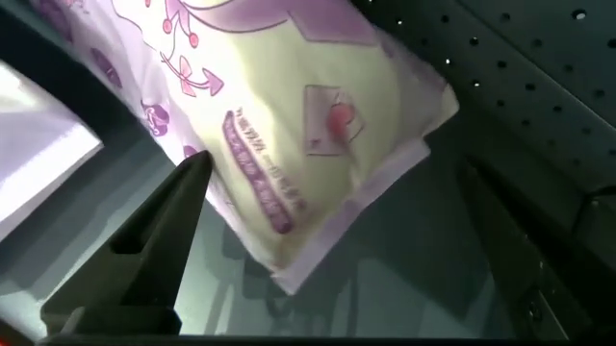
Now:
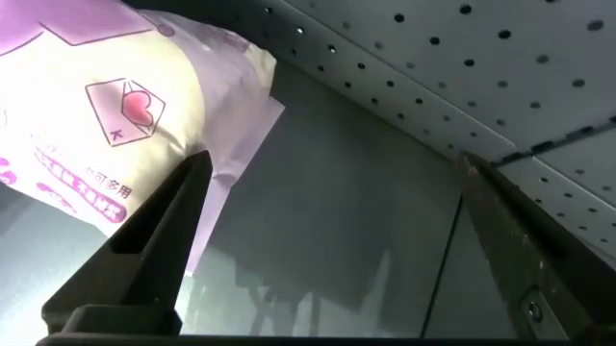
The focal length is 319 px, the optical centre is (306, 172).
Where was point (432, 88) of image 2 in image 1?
[584, 90]
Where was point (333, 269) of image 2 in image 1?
[441, 266]
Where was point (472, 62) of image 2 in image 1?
out of view
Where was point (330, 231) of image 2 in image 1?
[441, 226]
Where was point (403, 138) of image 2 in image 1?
[522, 142]
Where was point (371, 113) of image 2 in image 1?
[491, 111]
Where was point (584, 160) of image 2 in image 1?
out of view
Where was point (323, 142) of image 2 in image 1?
[441, 134]
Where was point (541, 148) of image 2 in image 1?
out of view
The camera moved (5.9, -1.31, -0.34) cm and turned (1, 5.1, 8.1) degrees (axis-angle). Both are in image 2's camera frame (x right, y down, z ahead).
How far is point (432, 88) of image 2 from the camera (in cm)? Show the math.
Same point in image 1: (584, 90)
Lens distortion: small
With the camera's turn undone = (584, 90) rotated by (-1, -5.1, -8.1) degrees = (524, 68)
Shift in x = 524 − 432 = 92 px
Pixels from centre = 524 − 306 = 218 px
Depth = (focal length × move right − pixels from centre × move ahead) ÷ shift = (319 × 5.9 − 218 × (-0.34)) ÷ 92 = (1882.1 − (-74.12)) ÷ 92 = 1956.22 ÷ 92 = 21.3 cm
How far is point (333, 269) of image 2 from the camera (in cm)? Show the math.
Same point in image 1: (441, 266)
Lens distortion: small
With the camera's turn undone = (441, 266) rotated by (-1, -5.1, -8.1) degrees = (421, 251)
Shift in x = 421 − 333 = 88 px
Pixels from centre = 421 − 306 = 115 px
Depth = (focal length × move right − pixels from centre × move ahead) ÷ shift = (319 × 5.9 − 115 × (-0.34)) ÷ 88 = (1882.1 − (-39.1)) ÷ 88 = 1921.2 ÷ 88 = 21.8 cm
